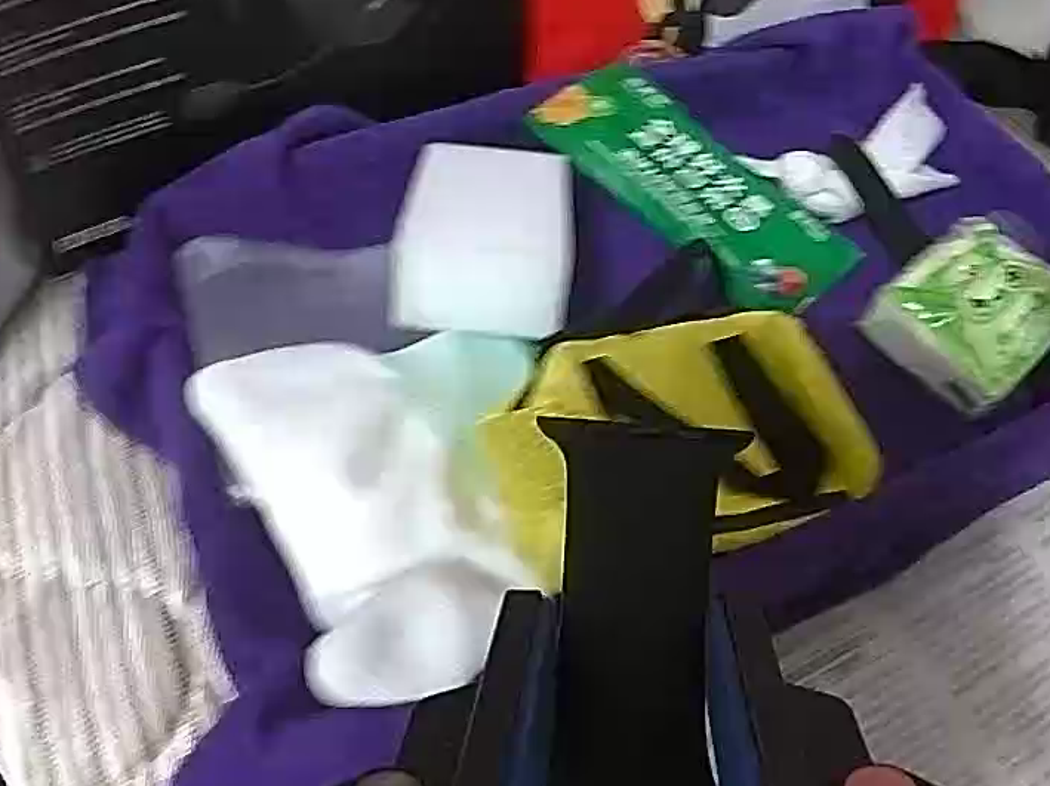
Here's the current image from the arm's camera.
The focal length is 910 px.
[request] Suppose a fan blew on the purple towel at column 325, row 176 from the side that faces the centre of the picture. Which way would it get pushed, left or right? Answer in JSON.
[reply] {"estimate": "left"}
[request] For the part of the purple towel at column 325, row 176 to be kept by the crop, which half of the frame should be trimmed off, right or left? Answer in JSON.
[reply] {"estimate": "right"}
